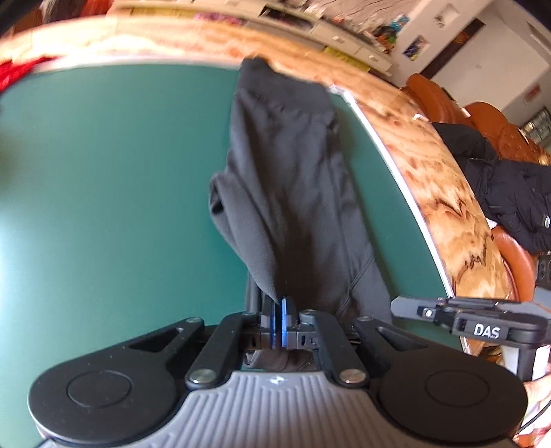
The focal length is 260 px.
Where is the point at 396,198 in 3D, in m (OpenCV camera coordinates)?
(0.183, -0.062, 0.363)

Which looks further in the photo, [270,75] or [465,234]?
[465,234]

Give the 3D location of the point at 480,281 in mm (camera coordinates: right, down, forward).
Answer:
(459, 96, 444)

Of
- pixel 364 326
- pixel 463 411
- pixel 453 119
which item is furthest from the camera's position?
pixel 453 119

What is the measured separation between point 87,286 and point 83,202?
7.1 cm

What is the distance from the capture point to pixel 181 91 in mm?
262

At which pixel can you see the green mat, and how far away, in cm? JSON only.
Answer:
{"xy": [103, 190], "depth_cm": 17.4}

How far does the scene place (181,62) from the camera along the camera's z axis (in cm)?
28.8

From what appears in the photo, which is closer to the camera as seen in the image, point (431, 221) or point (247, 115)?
point (247, 115)

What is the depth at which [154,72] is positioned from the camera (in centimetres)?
25.7

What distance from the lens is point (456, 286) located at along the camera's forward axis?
372 mm

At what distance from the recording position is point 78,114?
186mm

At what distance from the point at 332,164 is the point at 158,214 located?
0.693 ft

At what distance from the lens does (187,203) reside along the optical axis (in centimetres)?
20.7

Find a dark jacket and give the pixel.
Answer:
[510,193]

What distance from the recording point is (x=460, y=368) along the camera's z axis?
0.052 meters

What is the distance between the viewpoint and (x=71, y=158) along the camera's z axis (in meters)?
0.168

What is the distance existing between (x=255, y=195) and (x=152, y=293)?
12.0 cm

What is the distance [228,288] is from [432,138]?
2.734 feet
